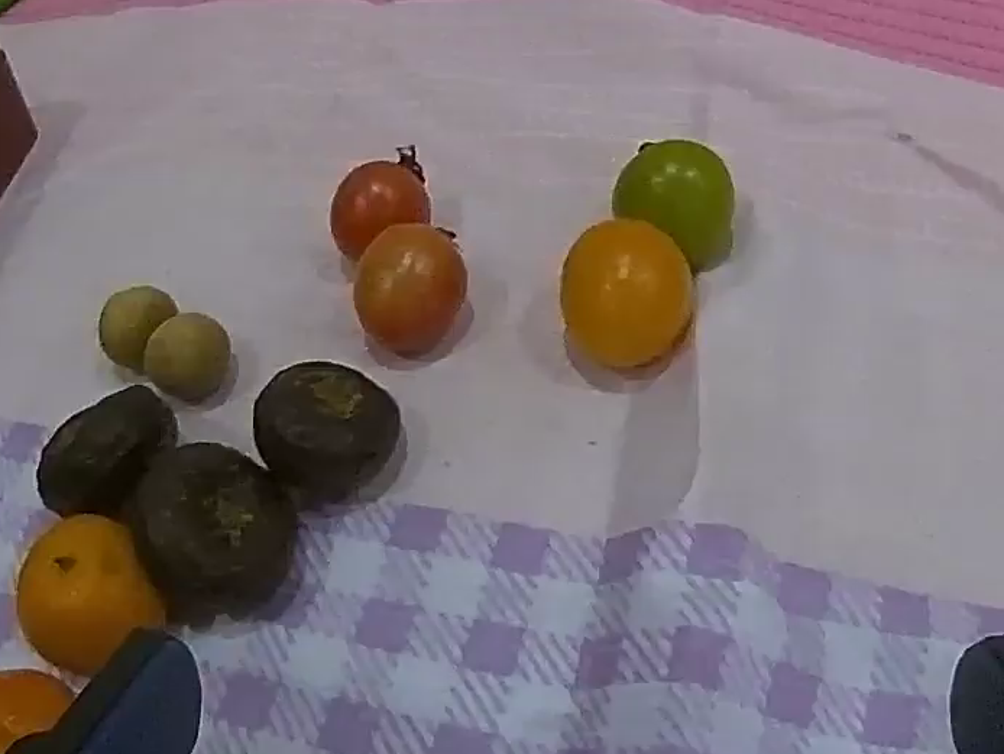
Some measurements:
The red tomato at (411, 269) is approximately 0.03 m in width.
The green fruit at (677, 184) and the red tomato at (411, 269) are 0.08 m apart.
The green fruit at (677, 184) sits 0.24 m from the camera.
